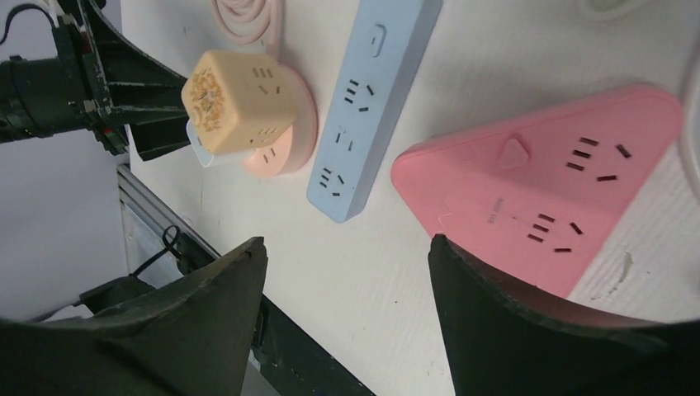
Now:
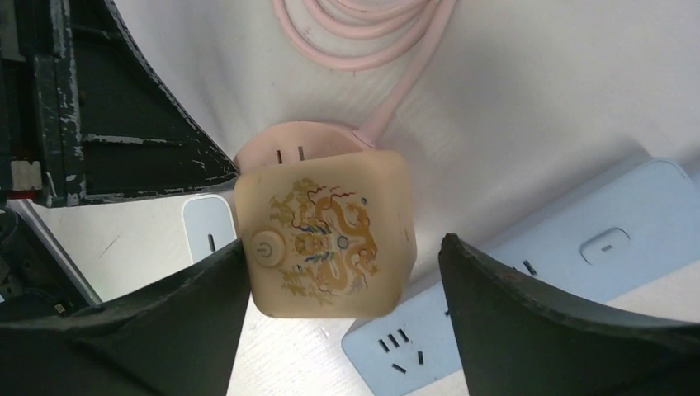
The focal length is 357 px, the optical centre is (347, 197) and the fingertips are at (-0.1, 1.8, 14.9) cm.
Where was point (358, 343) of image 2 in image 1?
[313, 191]
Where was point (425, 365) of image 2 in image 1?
[345, 182]
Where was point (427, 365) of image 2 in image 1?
[345, 181]
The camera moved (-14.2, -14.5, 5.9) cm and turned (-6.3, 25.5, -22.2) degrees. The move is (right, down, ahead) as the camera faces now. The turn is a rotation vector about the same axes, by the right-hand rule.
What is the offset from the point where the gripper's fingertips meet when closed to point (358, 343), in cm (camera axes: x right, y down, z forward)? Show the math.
In image 1: (313, 191)
Lens distortion: small
Without the rotation = (313, 191) rotated by (6.3, -25.5, 22.2) degrees = (151, 99)
Shift in y = 99 − 343 = -244 px
Pixels from centre = 99 − 197 = -98 px
Depth = (focal length × move down − pixels from centre × move ahead) / shift = (357 × (-14.5) − (-98) × 5.9) / (-244) = (-5176.5 − (-578.2)) / (-244) = -4598.3 / (-244) = 18.8 cm
Right of the camera = (x − centre x) × depth / focal length = (358 − 347) × 18.8 / 357 = 0.6 cm
Down from the camera = (y − centre y) × depth / focal length = (343 − 197) × 18.8 / 357 = 7.7 cm
Offset = (right, down, depth) − fingertips = (0.6, 7.7, 18.8) − (-0.1, 1.8, 14.9) = (0.7, 5.9, 3.9) cm
Is that point where the fingertips would close? no
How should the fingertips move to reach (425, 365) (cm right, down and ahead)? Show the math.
In image 1: (345, 182)
Lens distortion: small
Without the rotation = (345, 182) rotated by (6.3, -25.5, 22.2) degrees = (193, 106)
Shift in y = 106 − 365 = -259 px
Pixels from centre = 106 − 197 = -91 px
Depth = (focal length × move down − pixels from centre × move ahead) / shift = (357 × (-14.5) − (-91) × 5.9) / (-259) = (-5176.5 − (-536.9)) / (-259) = -4639.6 / (-259) = 17.9 cm
Right of the camera = (x − centre x) × depth / focal length = (425 − 347) × 17.9 / 357 = 3.9 cm
Down from the camera = (y − centre y) × depth / focal length = (365 − 197) × 17.9 / 357 = 8.4 cm
Offset = (right, down, depth) − fingertips = (3.9, 8.4, 17.9) − (-0.1, 1.8, 14.9) = (4.0, 6.6, 3.0) cm
Is that point where the fingertips would close? no
